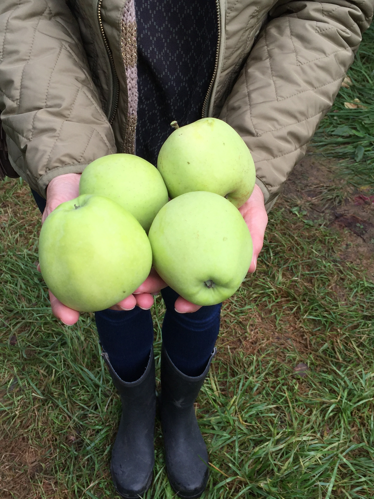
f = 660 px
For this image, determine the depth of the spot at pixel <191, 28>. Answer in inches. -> 24.6
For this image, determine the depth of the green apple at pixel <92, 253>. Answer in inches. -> 20.3
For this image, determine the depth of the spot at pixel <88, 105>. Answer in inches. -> 24.1
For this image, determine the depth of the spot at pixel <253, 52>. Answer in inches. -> 26.0
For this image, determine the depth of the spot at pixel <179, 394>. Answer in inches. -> 28.4
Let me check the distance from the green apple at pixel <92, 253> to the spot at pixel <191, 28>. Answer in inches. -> 9.8
